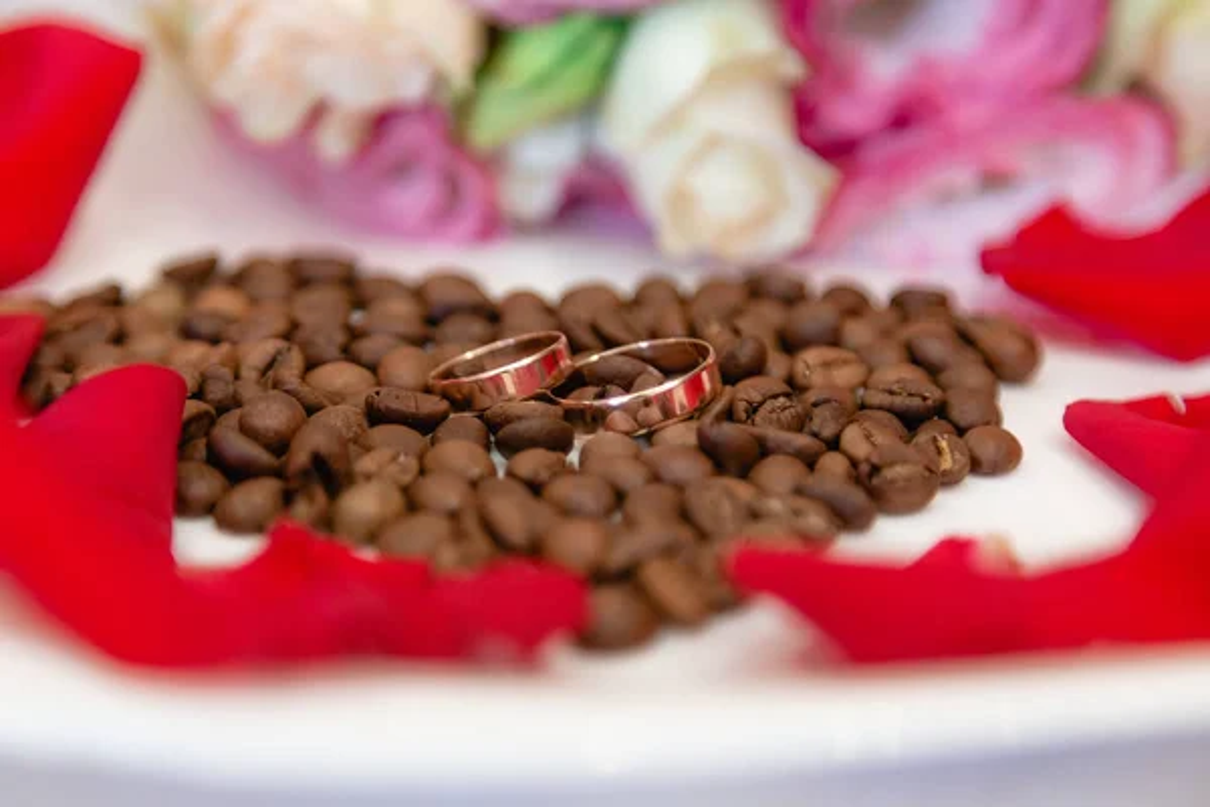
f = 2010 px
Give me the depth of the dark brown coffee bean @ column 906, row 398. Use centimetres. 26 cm
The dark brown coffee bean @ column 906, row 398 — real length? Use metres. 0.01 m
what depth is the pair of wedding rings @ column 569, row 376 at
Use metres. 0.27 m
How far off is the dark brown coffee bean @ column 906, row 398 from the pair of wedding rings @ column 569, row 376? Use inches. 2 in
